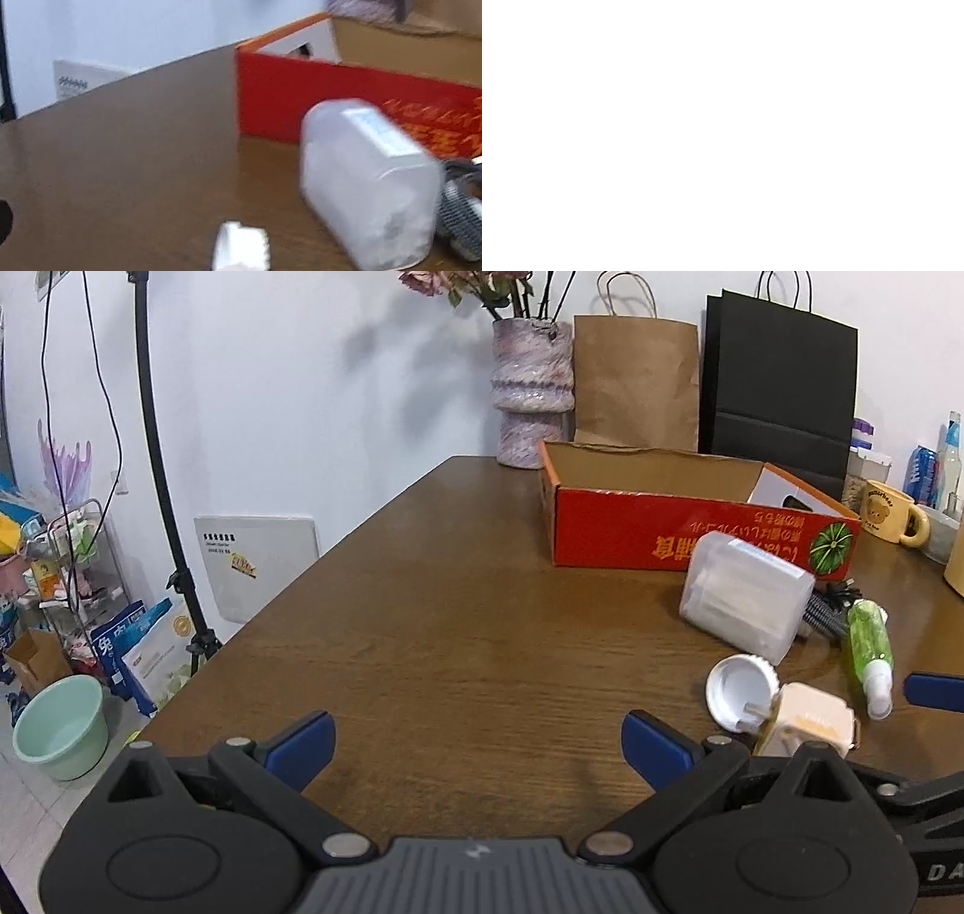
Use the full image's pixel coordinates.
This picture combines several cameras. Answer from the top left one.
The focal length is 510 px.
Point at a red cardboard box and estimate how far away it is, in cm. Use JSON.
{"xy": [448, 119], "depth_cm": 34.9}
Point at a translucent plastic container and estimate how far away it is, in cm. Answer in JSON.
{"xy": [365, 182], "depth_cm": 24.1}
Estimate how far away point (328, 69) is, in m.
0.360
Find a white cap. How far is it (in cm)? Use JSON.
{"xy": [241, 248], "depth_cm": 21.1}
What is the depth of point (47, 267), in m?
0.248
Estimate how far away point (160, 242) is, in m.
0.276
